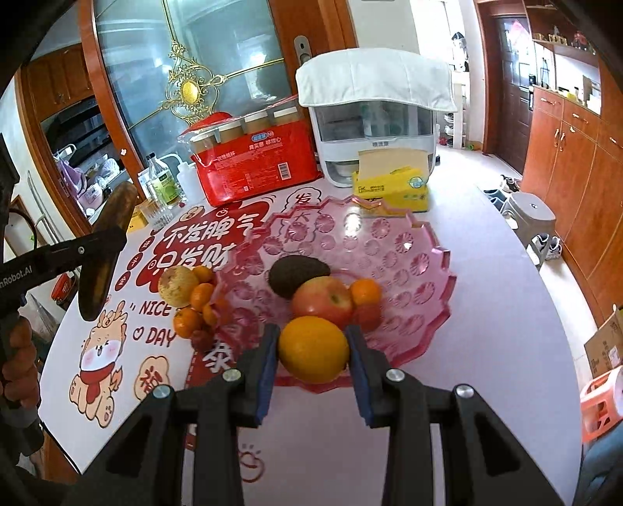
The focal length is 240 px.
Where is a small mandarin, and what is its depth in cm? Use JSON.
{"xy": [366, 292], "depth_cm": 26.2}
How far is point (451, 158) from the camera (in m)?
2.104
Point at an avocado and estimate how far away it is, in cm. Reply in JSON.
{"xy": [298, 274], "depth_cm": 28.0}
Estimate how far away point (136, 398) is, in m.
0.243
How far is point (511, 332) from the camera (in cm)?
21.2
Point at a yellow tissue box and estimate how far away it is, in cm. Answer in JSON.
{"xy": [391, 185], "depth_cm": 37.5}
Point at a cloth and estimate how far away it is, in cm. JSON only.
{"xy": [376, 78], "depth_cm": 30.6}
